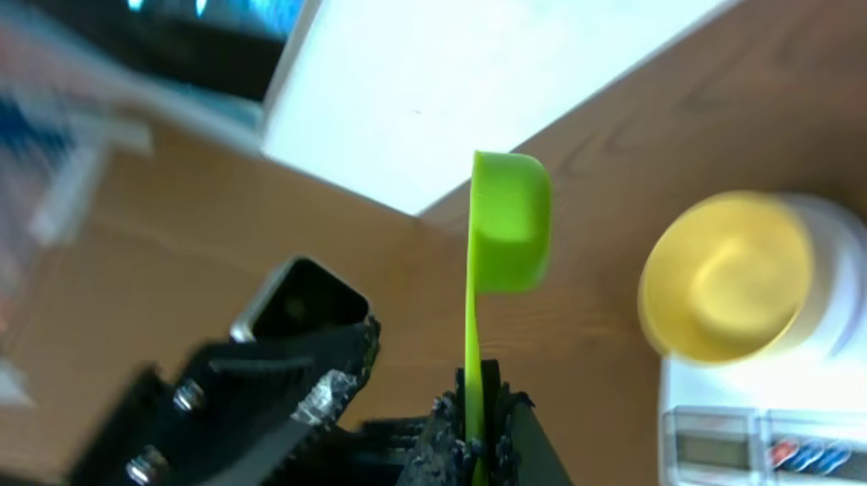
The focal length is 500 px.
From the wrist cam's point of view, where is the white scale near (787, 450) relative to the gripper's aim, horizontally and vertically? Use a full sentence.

The end effector points straight at the white scale after shifting 20.5 cm to the right and 16.7 cm down.

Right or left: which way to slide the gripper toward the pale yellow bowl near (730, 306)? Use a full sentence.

From the hand's current position, the pale yellow bowl is to the right.

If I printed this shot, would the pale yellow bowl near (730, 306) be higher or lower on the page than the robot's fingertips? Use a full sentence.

In the shot, the pale yellow bowl near (730, 306) appears higher than the robot's fingertips.

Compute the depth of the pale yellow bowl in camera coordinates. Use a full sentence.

The distance between the lens and the pale yellow bowl is 35.9 cm.

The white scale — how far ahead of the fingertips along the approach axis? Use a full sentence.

The forward offset of the white scale from the gripper's fingertips along the gripper's axis is 16.7 cm.

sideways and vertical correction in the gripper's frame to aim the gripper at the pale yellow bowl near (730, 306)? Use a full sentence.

The in-plane displacement from the gripper axis to the pale yellow bowl near (730, 306) amounts to 19.1 cm to the right and 10.4 cm down.

